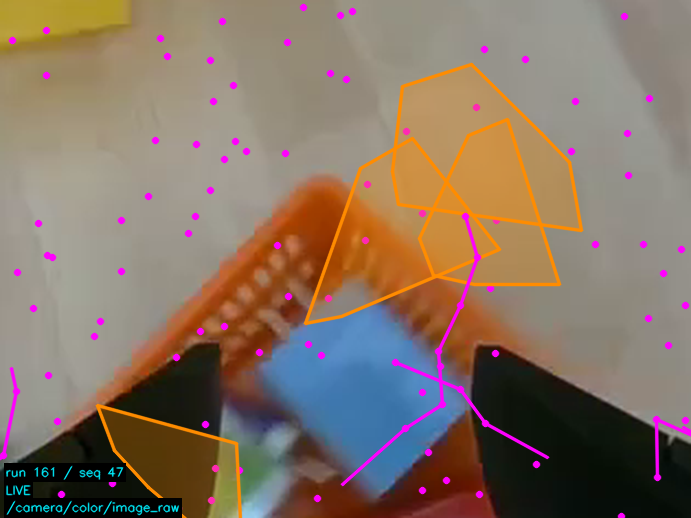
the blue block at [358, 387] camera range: 22.6 cm
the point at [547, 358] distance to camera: 26.0 cm
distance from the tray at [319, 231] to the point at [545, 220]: 9.4 cm
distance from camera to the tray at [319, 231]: 22.5 cm
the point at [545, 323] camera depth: 26.3 cm
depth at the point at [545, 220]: 27.1 cm
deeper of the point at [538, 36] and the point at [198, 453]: The point at [538, 36]
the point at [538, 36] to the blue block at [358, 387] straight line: 15.9 cm
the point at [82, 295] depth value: 26.3 cm
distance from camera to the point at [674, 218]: 27.2 cm
